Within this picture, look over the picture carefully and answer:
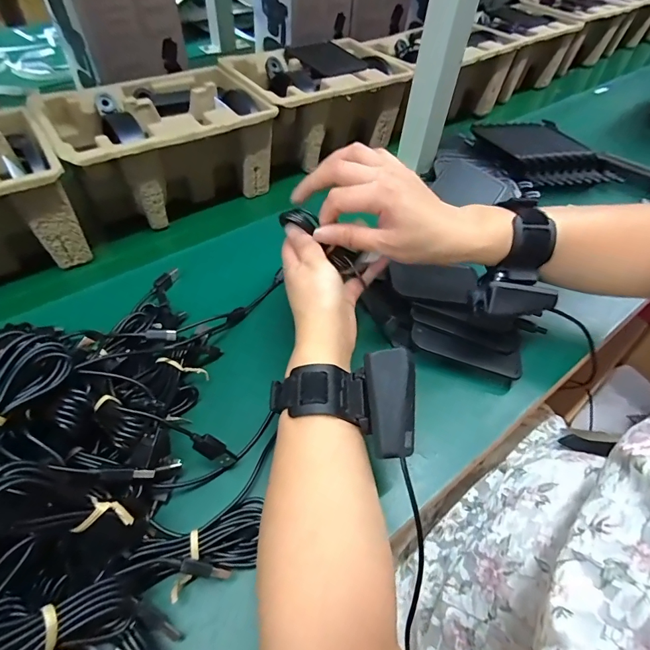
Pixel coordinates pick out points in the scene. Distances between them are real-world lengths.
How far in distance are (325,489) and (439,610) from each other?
182 mm

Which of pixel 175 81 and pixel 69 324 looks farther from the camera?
pixel 175 81

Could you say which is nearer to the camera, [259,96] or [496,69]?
[259,96]

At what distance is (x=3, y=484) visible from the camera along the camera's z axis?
0.569 ft

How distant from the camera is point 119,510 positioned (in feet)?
0.69

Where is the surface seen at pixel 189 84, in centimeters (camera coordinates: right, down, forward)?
(-16.9, -30.0, 48.8)

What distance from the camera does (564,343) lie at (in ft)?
1.26

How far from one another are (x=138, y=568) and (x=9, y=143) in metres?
0.42

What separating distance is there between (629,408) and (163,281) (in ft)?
3.69

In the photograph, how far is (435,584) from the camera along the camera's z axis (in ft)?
1.13

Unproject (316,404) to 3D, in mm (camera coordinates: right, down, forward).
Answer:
(-5, 50, 247)

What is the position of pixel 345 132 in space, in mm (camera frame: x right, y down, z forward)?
(30, -284, 580)

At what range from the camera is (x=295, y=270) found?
0.30 m

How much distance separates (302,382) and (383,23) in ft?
2.85

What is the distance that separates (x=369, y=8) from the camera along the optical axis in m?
0.76

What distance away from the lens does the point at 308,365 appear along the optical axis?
264 mm

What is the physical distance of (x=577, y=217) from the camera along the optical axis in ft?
1.02

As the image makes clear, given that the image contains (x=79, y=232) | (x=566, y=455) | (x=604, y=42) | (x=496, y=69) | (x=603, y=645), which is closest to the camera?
(x=603, y=645)

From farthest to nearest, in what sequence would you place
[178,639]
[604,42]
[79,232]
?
[604,42] → [79,232] → [178,639]

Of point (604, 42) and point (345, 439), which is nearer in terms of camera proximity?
point (345, 439)

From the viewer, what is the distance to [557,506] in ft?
0.98

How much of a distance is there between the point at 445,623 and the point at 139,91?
60.9 centimetres

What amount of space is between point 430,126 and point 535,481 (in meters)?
0.45
